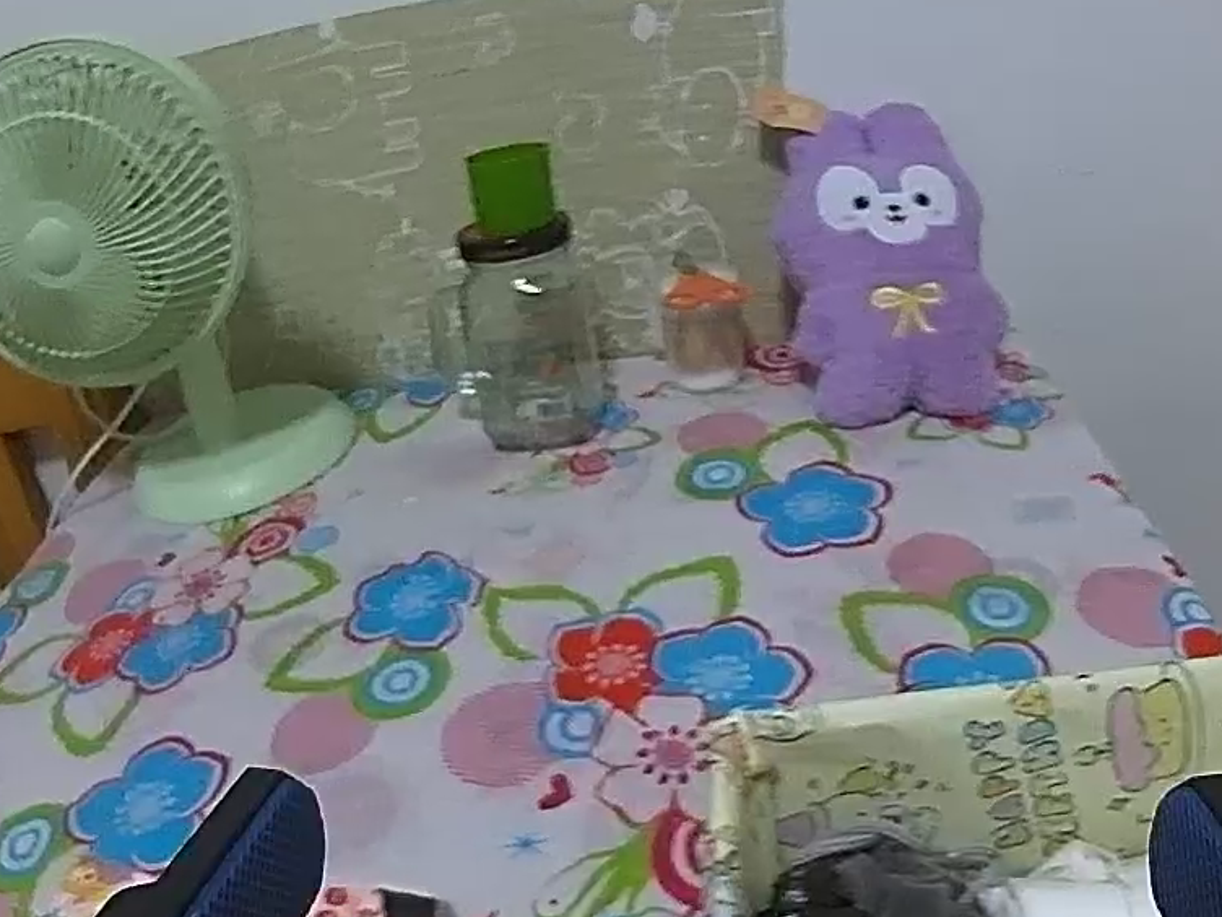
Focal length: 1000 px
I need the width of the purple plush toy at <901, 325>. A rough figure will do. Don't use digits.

Twelve centimetres.

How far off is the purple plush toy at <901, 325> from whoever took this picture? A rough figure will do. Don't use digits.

Fifty-nine centimetres.

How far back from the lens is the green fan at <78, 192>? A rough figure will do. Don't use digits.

Forty-three centimetres.

